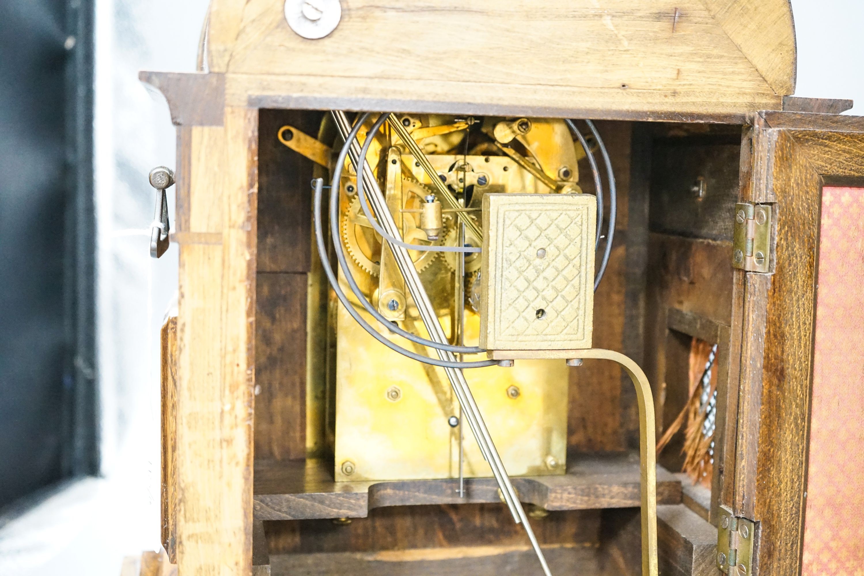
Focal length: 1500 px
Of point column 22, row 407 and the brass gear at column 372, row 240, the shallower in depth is the brass gear at column 372, row 240.
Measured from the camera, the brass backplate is 29.4 in away.
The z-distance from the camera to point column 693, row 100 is 24.8 in.
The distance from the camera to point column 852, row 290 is 25.7 in.
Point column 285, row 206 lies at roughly 30.0 in from the camera.
